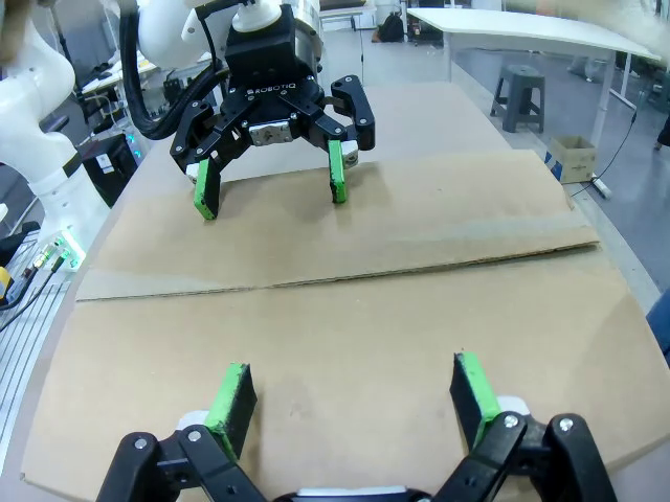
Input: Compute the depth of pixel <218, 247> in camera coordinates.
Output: About 23.7cm.
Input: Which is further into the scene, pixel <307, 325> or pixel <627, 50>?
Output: Pixel <627, 50>.
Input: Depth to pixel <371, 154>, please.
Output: About 50.2cm.
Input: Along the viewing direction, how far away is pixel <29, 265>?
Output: About 65.5cm.
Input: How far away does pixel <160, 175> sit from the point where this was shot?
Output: About 54.9cm.
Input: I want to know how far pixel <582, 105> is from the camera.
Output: About 250.1cm.
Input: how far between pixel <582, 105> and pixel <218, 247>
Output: About 336.0cm.
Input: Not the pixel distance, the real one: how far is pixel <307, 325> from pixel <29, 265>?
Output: About 81.6cm.
